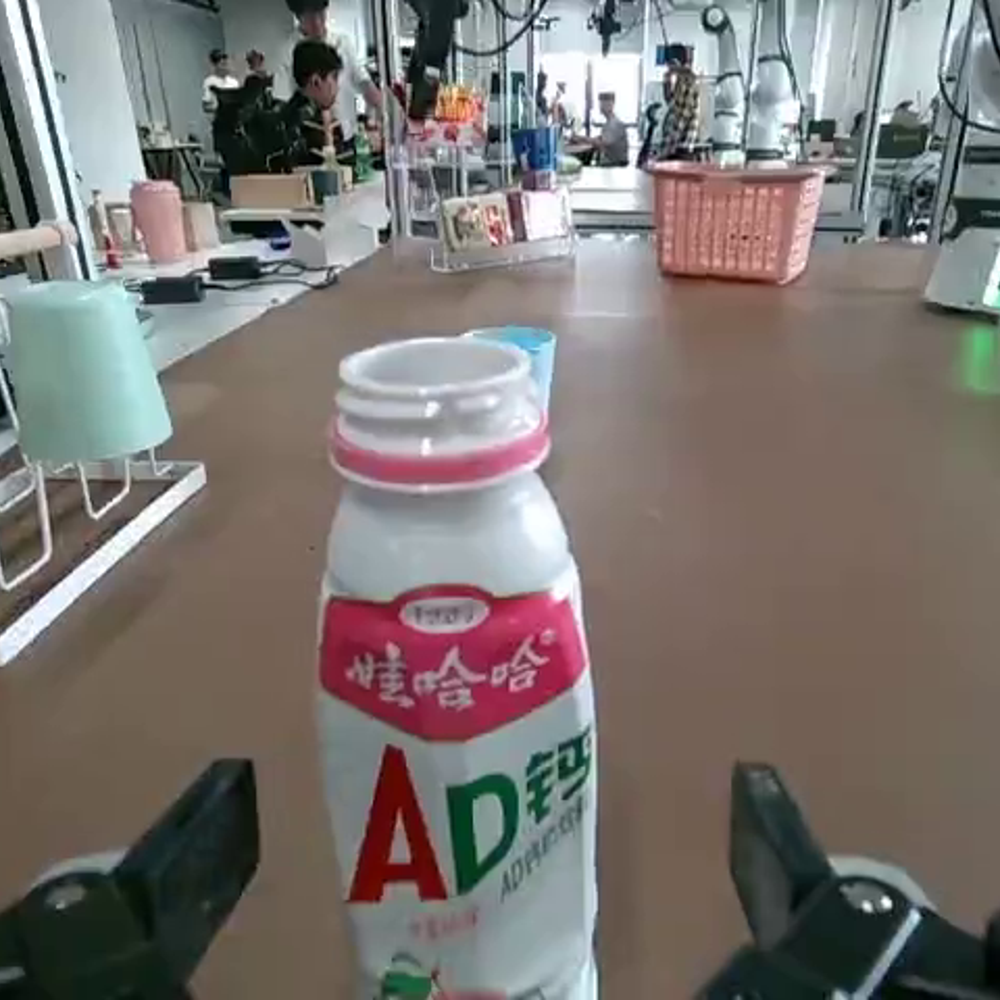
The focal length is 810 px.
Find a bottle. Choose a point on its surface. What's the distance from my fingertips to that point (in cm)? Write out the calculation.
Where the fingertips would meet: pixel (500, 773), depth: about 15.6 cm
Bottle: pixel (453, 667), depth: about 14.1 cm
Ahead = object depth - fingertip depth = 14.1 - 15.6 = -1.5 cm
Right of the fingertips: about -0.7 cm
Down from the fingertips: about -2.3 cm
Distance = sqrt(ahead^2 + right^2 + down^2) = sqrt((-1.5)^2 + (-0.7)^2 + (-2.3)^2) = 2.8 cm
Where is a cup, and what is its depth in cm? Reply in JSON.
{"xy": [546, 344], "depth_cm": 61.9}
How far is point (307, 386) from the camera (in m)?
0.800
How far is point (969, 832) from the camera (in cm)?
29.6
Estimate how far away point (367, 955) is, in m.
0.169
